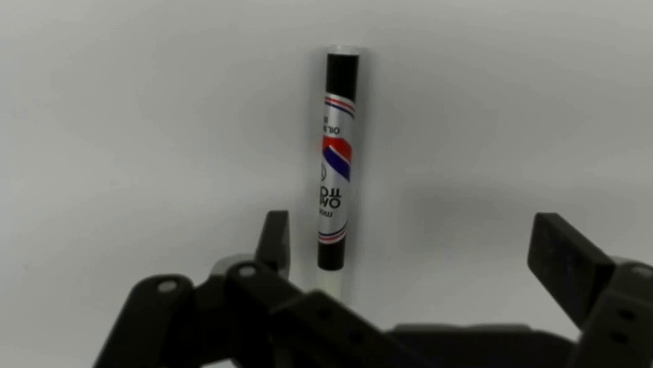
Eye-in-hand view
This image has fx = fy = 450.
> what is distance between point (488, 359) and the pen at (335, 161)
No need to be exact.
15 centimeters
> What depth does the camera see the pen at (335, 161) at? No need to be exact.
23 centimeters
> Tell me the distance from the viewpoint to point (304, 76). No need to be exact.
23 centimeters
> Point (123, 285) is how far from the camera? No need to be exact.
27 centimeters
